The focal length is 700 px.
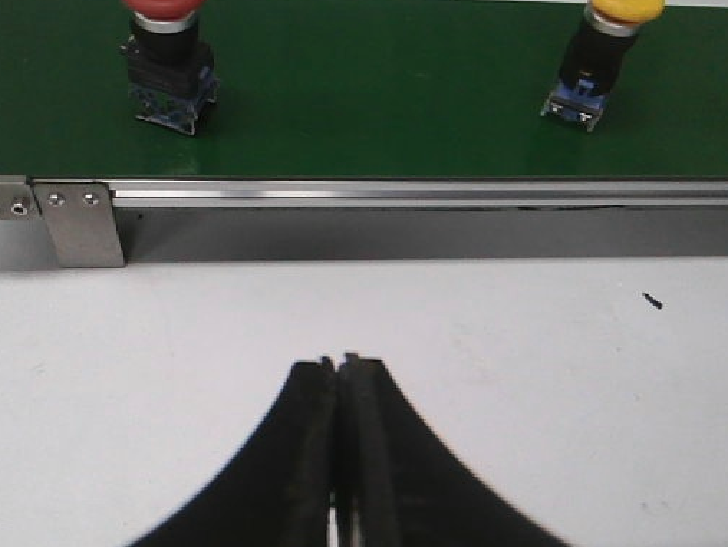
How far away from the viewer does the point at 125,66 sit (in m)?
0.370

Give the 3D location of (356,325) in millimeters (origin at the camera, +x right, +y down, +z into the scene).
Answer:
(-4, 28, 380)

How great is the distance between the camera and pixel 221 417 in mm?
342

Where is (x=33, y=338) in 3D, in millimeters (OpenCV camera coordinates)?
(-166, 32, 350)

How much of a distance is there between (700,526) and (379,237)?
215 millimetres

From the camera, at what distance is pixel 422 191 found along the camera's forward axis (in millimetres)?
356

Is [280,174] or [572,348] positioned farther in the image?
[572,348]

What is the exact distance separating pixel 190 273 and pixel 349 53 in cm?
15.4

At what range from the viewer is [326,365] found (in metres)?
0.118

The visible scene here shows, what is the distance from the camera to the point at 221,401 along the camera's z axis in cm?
34.6

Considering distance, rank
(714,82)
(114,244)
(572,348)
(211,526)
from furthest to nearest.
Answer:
(714,82) > (572,348) > (114,244) > (211,526)

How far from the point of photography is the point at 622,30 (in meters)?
0.336

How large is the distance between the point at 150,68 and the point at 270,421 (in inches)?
10.46

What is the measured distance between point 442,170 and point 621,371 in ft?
0.477

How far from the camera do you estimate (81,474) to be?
31.7cm

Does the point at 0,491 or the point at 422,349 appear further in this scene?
the point at 422,349

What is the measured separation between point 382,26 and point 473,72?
6.2cm

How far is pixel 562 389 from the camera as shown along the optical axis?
1.231ft

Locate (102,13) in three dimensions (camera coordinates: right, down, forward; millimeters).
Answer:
(-149, -148, 393)

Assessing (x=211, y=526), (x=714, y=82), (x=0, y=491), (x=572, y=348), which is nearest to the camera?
(x=211, y=526)

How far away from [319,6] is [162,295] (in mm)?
197

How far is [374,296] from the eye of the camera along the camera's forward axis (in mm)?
393

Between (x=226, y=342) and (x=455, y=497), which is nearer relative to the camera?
(x=455, y=497)
